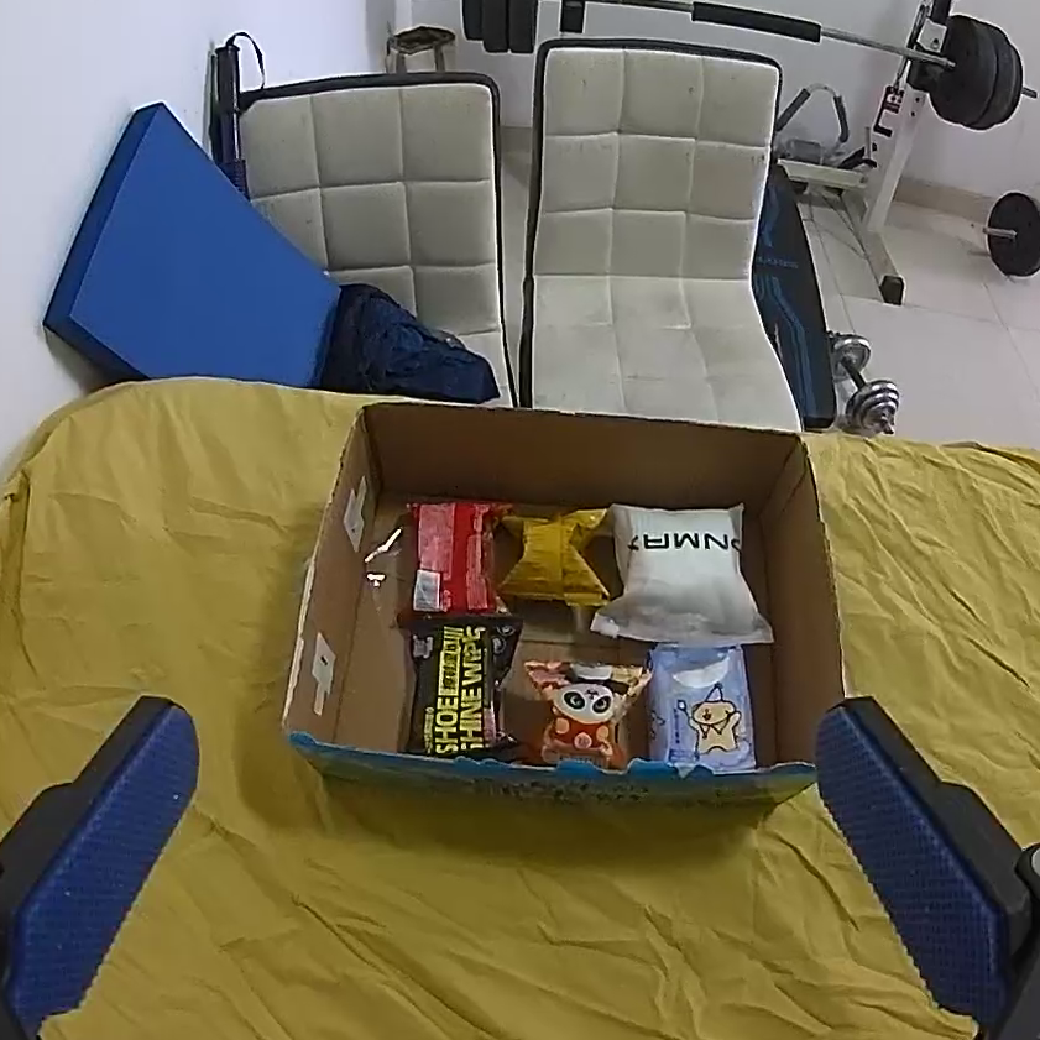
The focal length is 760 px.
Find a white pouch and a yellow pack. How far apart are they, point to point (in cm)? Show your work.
White pouch: at (678, 588), depth ≈ 50.9 cm
Yellow pack: at (557, 571), depth ≈ 53.1 cm
Gap across the image ≈ 8.3 cm
Depth gap = 53.1 - 50.9 = 2.2 cm
Straight-line distance = √(gap across the image² + depth gap²) = √(8.3² + 2.2²) = 8.6 cm
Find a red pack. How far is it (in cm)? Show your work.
Location: (455, 557)
Opposite edges: (456, 614), (458, 502)
Apparent size = √((458 - 456)² + (614 - 502)²) = 112 px
Real size ≈ 8.4 cm
Distance = focal length · real size / apparent size = 760 · 8.4 / 112 = 57.0 cm
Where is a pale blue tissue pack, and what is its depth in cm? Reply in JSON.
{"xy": [705, 707], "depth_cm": 48.0}
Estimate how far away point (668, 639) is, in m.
0.512
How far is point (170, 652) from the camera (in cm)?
52.4
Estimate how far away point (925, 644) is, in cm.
54.8
